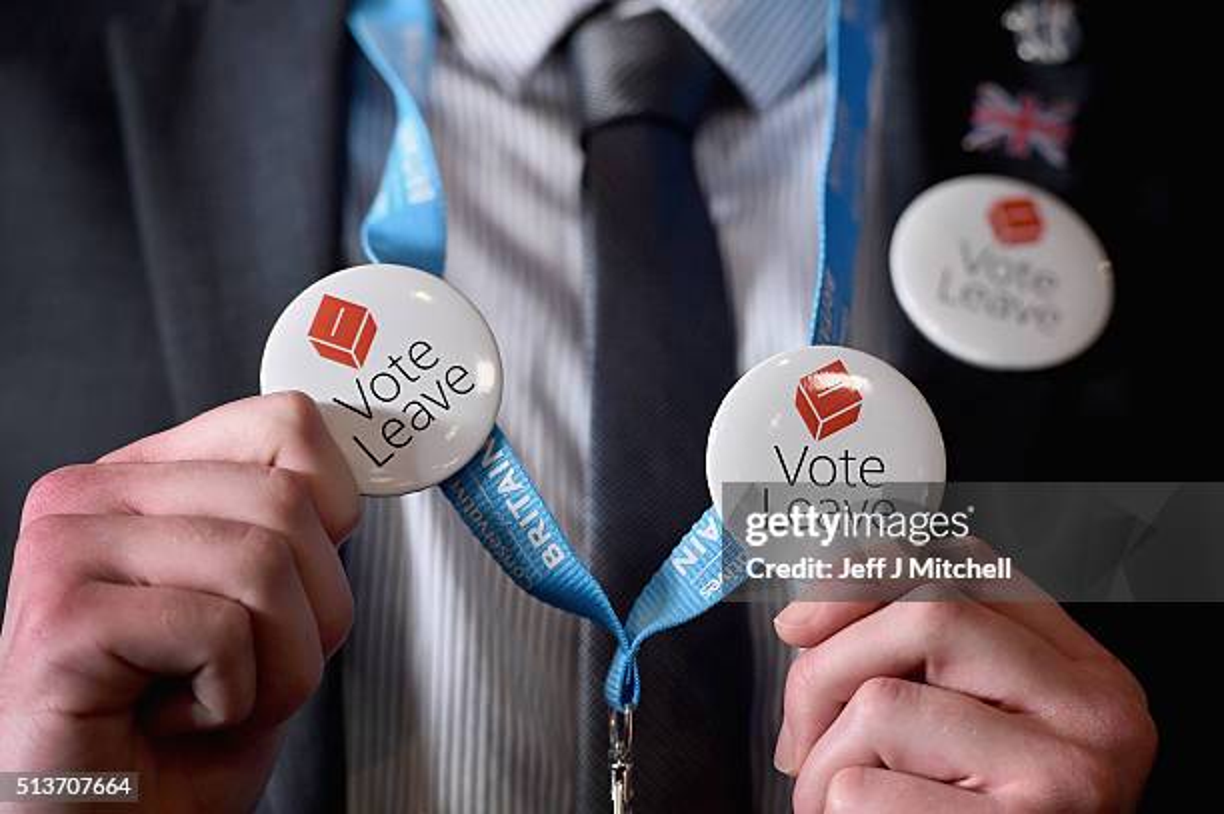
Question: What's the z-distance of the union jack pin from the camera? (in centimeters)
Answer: 55.1

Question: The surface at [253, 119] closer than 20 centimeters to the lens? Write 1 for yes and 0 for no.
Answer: 0

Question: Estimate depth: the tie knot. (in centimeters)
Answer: 50.8

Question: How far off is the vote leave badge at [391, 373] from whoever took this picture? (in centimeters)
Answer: 39.8

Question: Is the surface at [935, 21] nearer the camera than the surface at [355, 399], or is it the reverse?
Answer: surface at [355, 399]

